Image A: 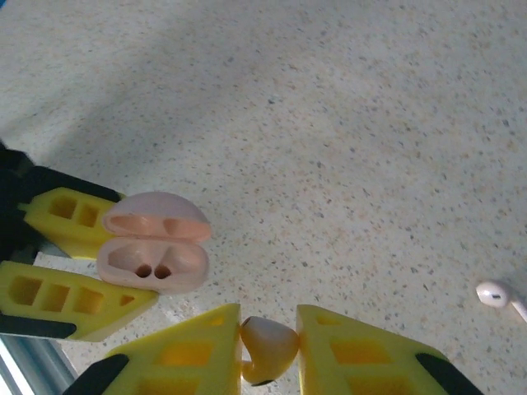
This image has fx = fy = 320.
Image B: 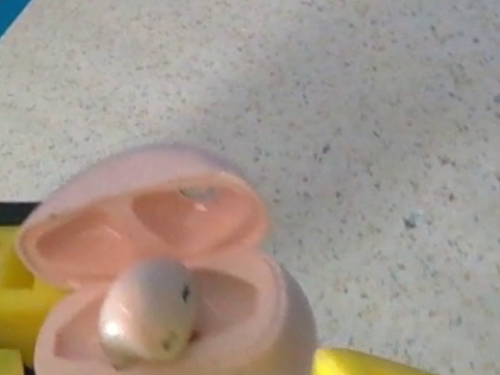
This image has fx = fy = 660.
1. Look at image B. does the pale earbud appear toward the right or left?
Left.
